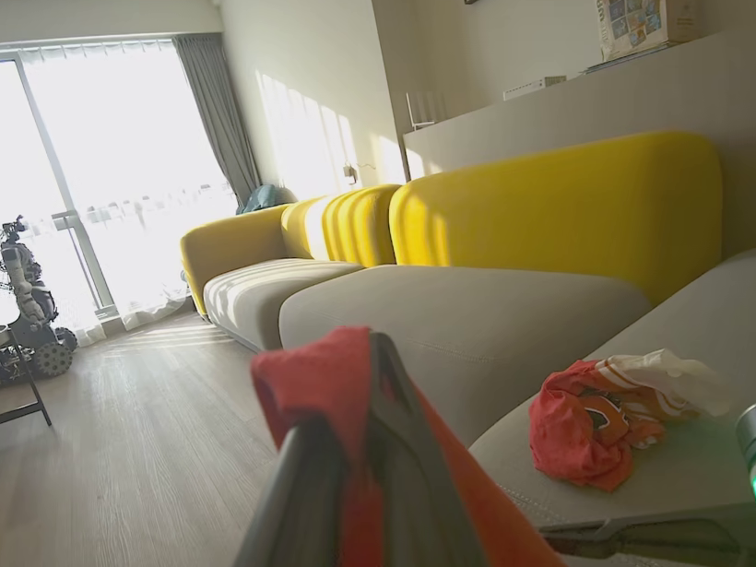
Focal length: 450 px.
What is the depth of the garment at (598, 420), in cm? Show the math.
Real span ≈ 19.8 cm
Opposite edges: (535, 465), (686, 360)
Span in the image = √((686 - 535)² + (465 - 360)²) = 184 px
Distance from the camera = focal length × real span / span in the image = 450 × 19.8 / 184 = 48.4 cm
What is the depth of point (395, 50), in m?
2.314
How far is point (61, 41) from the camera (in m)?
3.227
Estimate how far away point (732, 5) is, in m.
1.244
